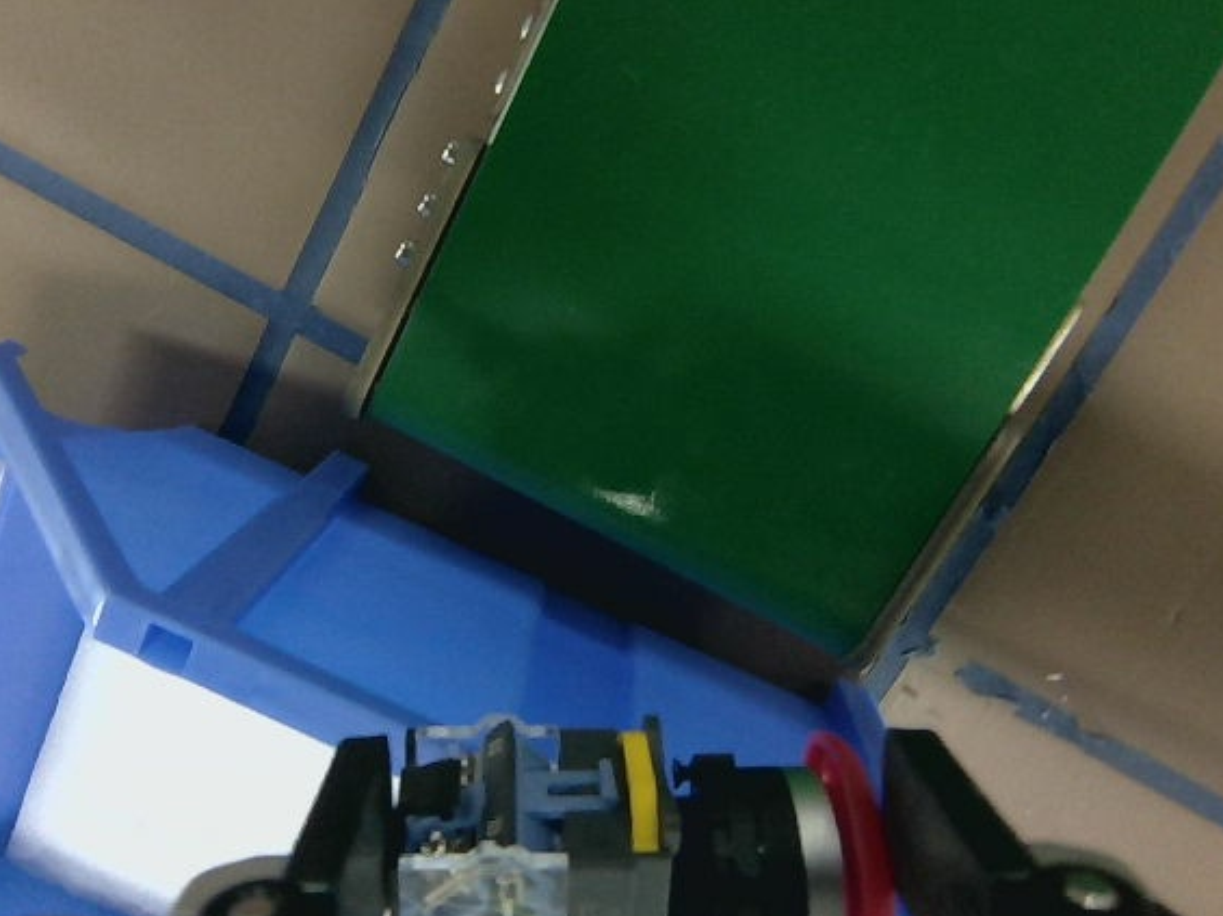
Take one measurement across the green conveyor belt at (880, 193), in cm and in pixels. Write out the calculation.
Real size: about 14.5 cm
Opposite edges: (551, 24), (1076, 294)
Size in the image = sqrt((1076 - 551)^2 + (294 - 24)^2) = 590 px
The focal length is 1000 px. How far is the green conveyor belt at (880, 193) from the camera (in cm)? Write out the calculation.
Distance = focal length * real size / size in the image = 1000 * 14.5 / 590 = 24.6 cm
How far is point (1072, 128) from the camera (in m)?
0.240
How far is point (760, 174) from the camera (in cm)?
24.8
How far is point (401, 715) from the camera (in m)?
0.212
